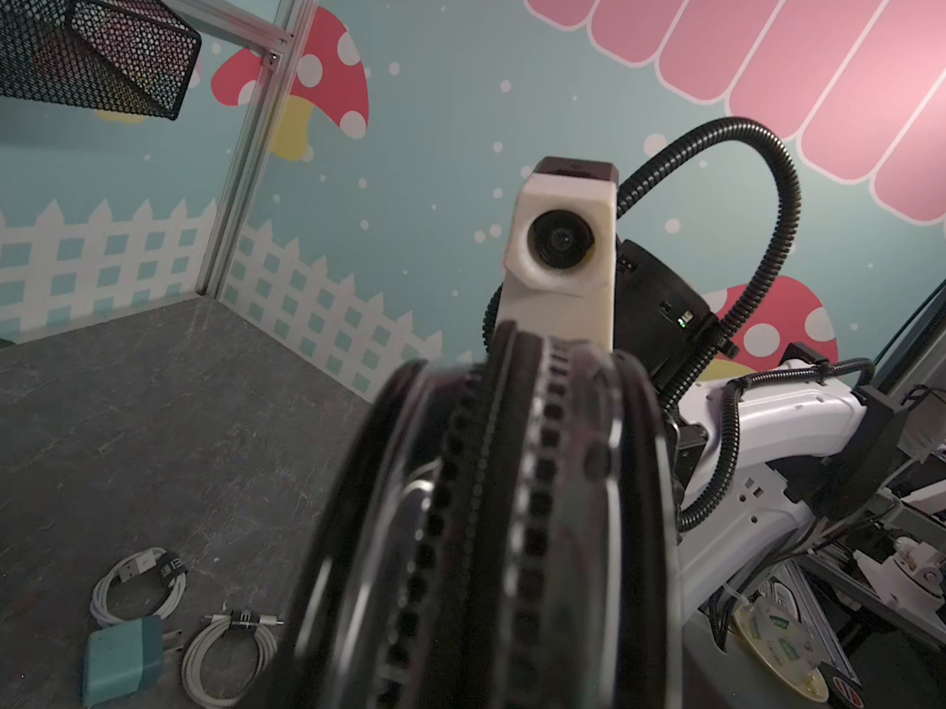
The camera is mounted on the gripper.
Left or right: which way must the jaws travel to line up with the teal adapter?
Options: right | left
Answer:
left
